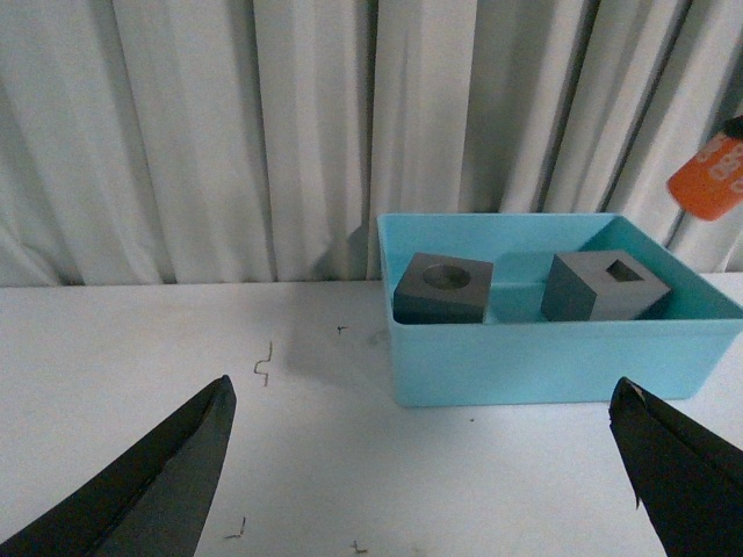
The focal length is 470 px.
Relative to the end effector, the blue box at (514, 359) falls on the right.
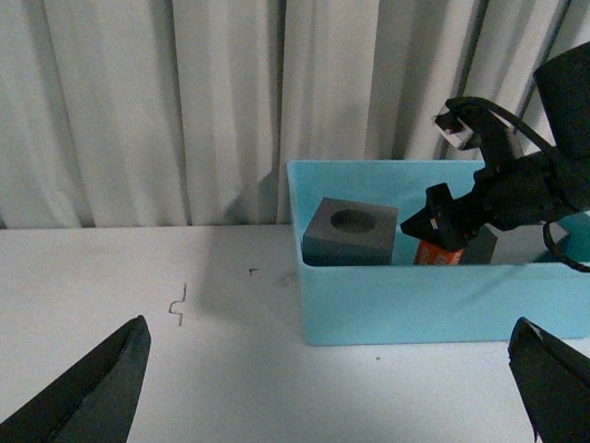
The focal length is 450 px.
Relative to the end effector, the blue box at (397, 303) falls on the right.
